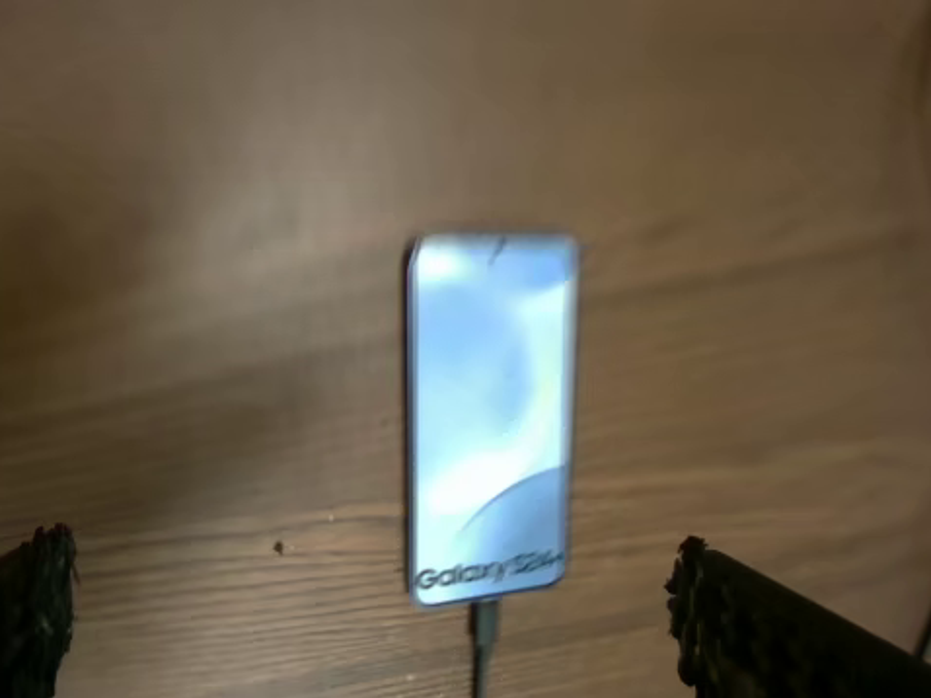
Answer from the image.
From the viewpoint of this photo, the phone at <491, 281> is 26.3 cm away.
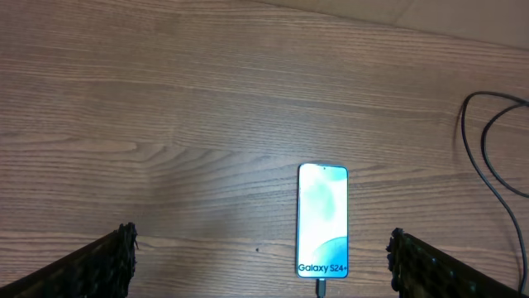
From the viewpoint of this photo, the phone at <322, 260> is 37.1 cm away.
